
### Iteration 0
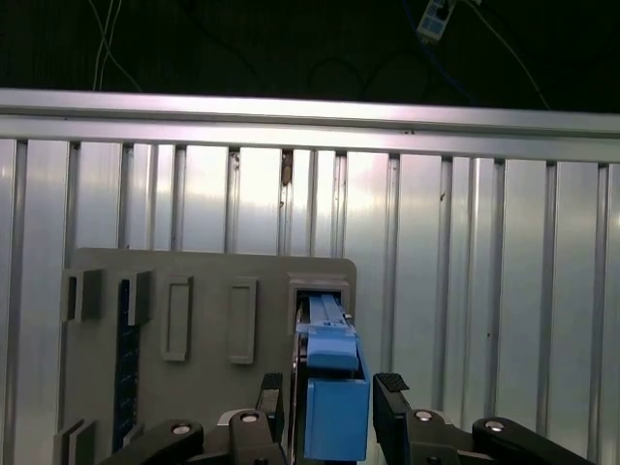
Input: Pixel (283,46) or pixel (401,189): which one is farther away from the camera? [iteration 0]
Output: pixel (283,46)
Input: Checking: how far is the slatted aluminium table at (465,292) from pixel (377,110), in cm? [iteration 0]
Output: 15.1 cm

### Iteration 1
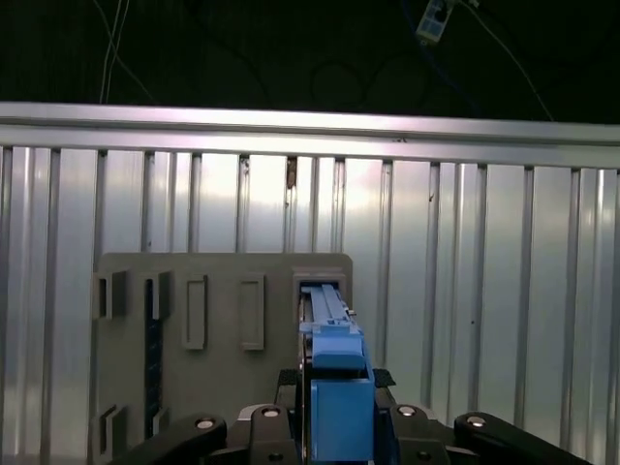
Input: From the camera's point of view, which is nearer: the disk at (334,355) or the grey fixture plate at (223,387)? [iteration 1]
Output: the disk

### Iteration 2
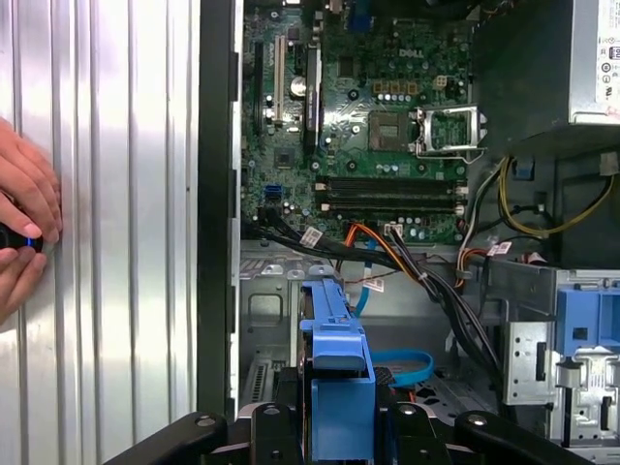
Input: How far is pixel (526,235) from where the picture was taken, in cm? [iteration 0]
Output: 28.9 cm

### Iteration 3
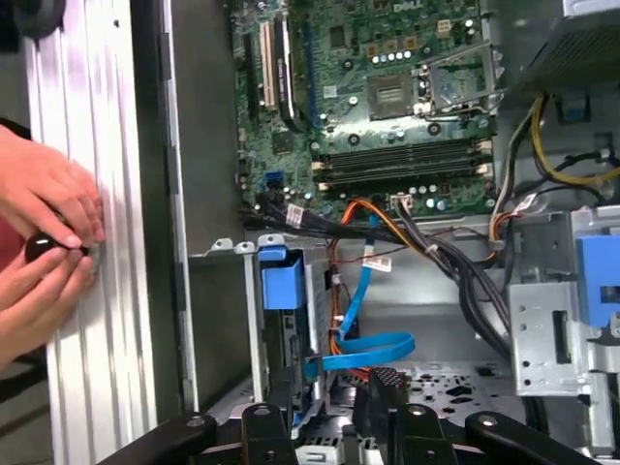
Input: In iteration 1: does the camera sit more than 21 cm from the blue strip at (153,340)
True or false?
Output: true
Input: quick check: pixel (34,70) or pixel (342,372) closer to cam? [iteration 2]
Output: pixel (342,372)

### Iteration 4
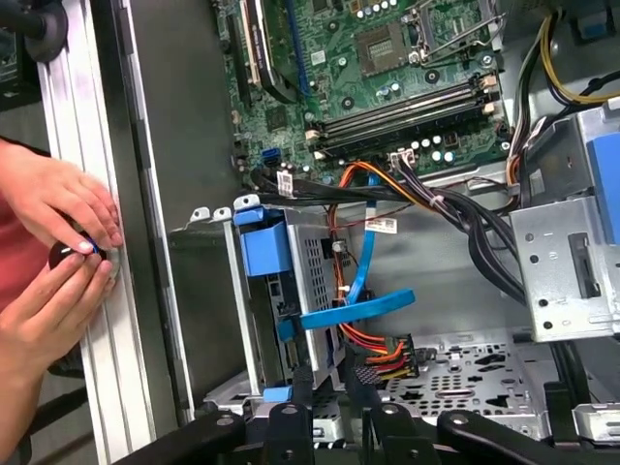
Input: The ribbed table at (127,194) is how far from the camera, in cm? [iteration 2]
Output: 41.5 cm
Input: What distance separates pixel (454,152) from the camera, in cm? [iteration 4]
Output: 31.9 cm
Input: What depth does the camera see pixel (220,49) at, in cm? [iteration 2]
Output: 24.3 cm
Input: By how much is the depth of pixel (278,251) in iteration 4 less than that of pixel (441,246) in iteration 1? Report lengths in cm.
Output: 9.7 cm
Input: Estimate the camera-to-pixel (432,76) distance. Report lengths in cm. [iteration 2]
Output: 40.9 cm
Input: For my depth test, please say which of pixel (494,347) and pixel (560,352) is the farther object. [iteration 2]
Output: pixel (494,347)
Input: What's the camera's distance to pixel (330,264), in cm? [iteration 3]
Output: 32.3 cm
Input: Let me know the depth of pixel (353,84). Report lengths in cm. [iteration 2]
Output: 40.6 cm
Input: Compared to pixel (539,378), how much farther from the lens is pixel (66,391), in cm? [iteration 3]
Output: 27.3 cm
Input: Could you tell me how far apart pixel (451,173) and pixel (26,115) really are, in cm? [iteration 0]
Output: 32.4 cm
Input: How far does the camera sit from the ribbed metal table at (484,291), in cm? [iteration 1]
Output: 32.3 cm
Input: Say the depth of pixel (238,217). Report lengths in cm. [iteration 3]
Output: 38.1 cm
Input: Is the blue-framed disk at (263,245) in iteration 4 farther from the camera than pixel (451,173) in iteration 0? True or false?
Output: false
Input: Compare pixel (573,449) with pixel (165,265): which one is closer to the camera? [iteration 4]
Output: pixel (573,449)
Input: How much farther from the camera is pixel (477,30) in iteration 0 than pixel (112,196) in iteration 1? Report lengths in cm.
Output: 79.2 cm
